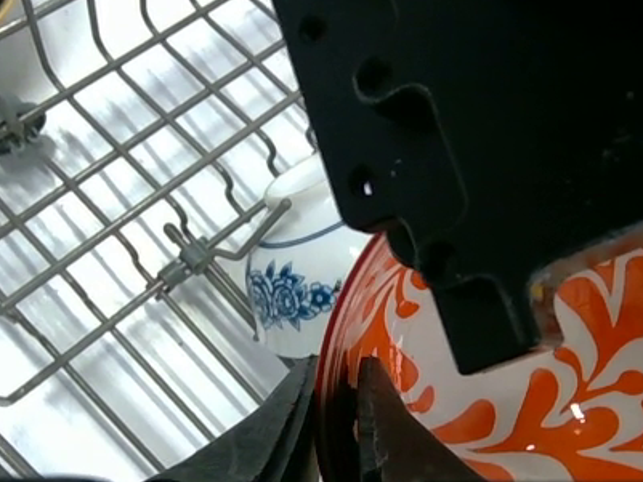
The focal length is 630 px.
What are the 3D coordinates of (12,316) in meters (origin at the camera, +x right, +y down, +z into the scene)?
(-0.137, 0.034, 0.286)

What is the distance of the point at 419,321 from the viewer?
0.169 metres

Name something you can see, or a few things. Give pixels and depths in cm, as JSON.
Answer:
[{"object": "red-and-white bowl", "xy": [638, 377], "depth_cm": 16.8}]

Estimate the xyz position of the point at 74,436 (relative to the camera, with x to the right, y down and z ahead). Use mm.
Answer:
(-120, 96, 308)

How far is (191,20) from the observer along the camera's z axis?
1.200ft

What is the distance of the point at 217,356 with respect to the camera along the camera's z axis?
328 millimetres

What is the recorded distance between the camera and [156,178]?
347mm

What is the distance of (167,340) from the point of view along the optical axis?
32.8 centimetres

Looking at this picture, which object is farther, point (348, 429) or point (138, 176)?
point (138, 176)

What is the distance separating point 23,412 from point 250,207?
0.150m

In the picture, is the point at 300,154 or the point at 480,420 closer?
the point at 480,420

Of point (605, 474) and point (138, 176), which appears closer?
point (605, 474)

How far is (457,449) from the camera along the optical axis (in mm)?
172

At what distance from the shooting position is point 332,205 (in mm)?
259

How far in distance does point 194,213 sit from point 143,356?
0.080m

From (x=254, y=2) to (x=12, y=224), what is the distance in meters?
0.186

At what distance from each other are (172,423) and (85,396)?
4.4 centimetres

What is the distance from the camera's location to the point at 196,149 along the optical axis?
13.61 inches
